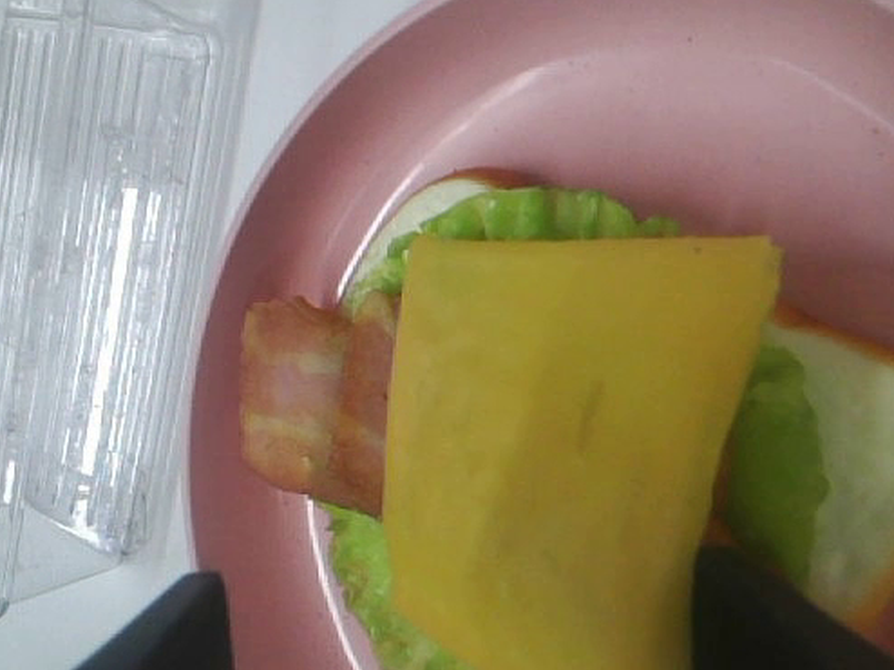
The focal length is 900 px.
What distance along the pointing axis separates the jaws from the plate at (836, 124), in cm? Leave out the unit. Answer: 6.6
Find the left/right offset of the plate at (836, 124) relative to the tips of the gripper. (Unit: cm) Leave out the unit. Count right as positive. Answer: +7.2
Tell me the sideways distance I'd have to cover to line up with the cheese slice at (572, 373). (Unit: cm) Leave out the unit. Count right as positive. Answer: +1.9
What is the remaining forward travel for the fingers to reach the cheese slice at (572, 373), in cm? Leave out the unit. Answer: 1.8
